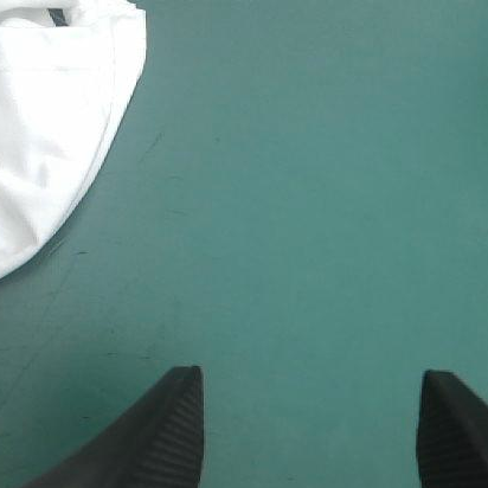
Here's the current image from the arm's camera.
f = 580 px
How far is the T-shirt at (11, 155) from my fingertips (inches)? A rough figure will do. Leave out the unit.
11

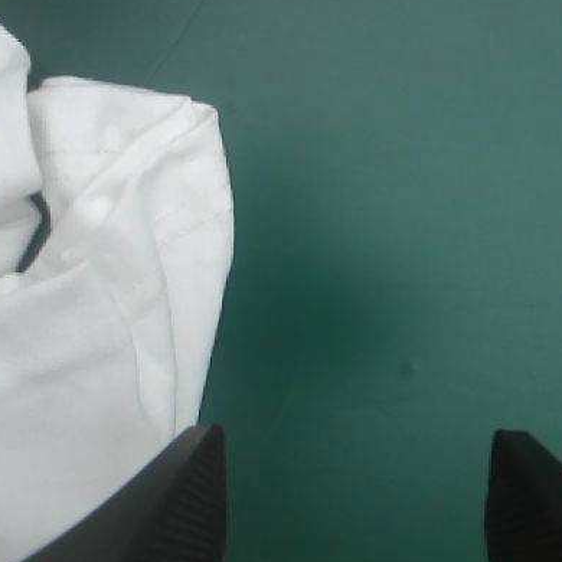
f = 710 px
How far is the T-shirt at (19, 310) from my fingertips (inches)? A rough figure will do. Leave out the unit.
4

